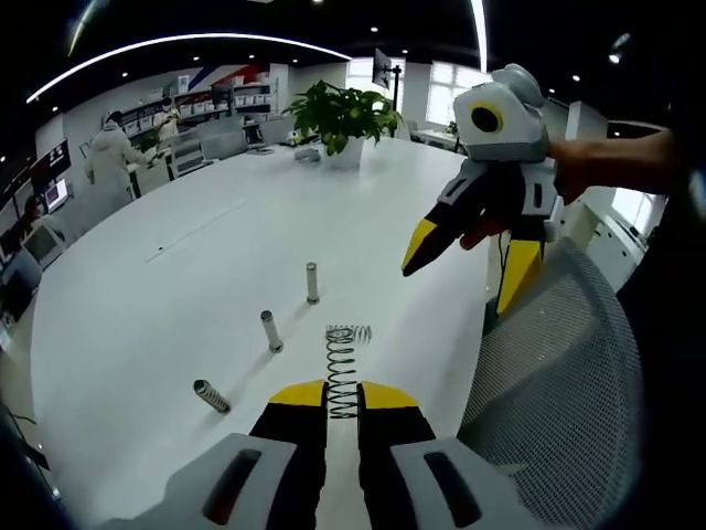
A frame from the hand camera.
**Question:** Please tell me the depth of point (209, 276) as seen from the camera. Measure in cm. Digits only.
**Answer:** 32.6

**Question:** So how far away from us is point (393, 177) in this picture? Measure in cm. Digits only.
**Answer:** 74.8

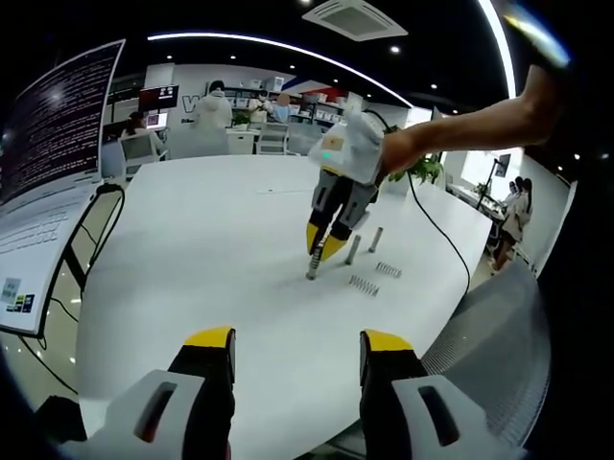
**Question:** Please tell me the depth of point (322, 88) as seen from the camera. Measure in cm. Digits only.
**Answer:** 515.4

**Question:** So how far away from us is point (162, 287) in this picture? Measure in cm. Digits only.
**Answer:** 24.6

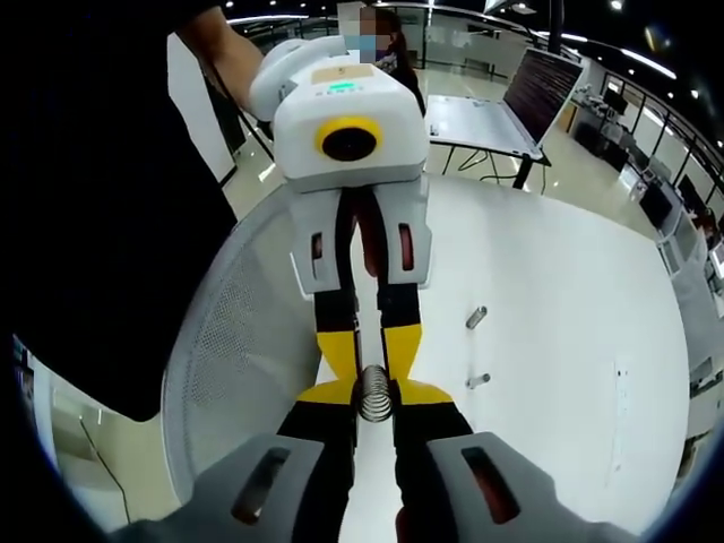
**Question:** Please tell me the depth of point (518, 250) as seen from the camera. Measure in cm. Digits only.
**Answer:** 41.6

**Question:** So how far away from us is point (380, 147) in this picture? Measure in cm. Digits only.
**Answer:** 9.1

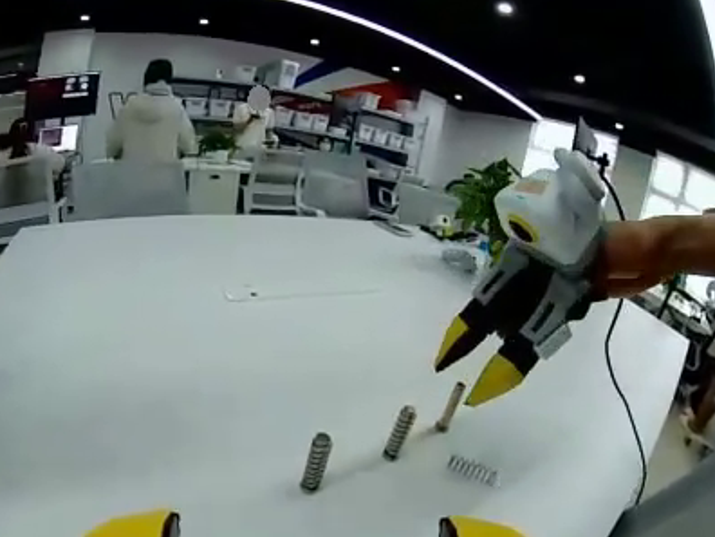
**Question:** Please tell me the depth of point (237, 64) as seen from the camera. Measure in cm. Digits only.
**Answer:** 517.8

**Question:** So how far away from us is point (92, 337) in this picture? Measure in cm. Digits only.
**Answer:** 39.3

